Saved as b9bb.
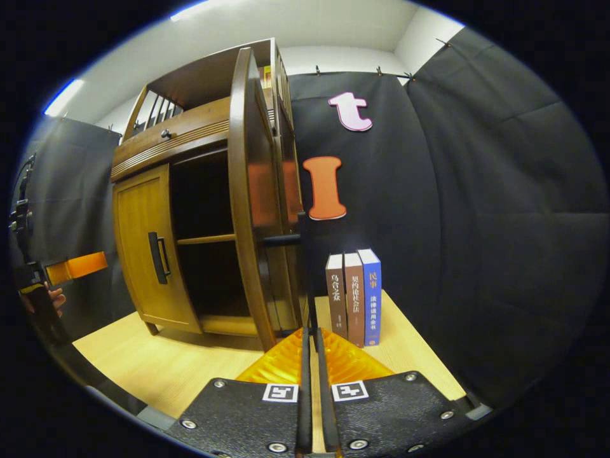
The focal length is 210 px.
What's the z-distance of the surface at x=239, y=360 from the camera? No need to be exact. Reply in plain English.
Approximately 44 centimetres.
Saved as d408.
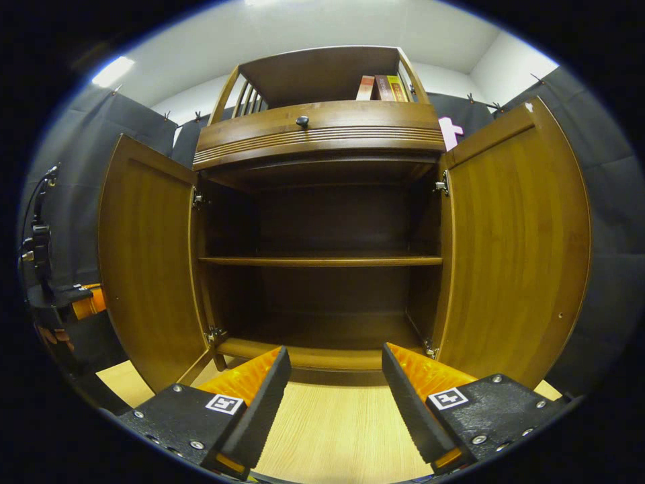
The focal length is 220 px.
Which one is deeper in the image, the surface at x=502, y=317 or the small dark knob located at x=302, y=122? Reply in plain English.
My answer is the small dark knob located at x=302, y=122.
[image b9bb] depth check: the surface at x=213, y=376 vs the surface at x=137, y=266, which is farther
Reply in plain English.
I'd go with the surface at x=137, y=266.
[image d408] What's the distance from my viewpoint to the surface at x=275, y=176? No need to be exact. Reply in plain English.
The depth is 59 centimetres.
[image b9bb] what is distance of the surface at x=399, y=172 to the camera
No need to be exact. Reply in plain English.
The camera is 89 centimetres from the surface at x=399, y=172.
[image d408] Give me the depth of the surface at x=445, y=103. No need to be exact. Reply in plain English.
84 centimetres or so.
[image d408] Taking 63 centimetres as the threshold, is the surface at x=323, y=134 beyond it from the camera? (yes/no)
no
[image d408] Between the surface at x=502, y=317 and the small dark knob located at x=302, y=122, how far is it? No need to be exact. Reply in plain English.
About 51 centimetres apart.
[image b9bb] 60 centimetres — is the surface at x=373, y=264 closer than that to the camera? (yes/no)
yes
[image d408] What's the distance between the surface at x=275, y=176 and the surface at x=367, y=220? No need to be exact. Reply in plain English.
I get 38 centimetres.
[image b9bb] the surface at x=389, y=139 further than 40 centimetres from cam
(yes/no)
yes
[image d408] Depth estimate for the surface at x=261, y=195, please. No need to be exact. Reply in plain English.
About 84 centimetres from the camera.
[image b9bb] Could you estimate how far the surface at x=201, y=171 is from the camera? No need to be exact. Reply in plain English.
Estimated at 56 centimetres.
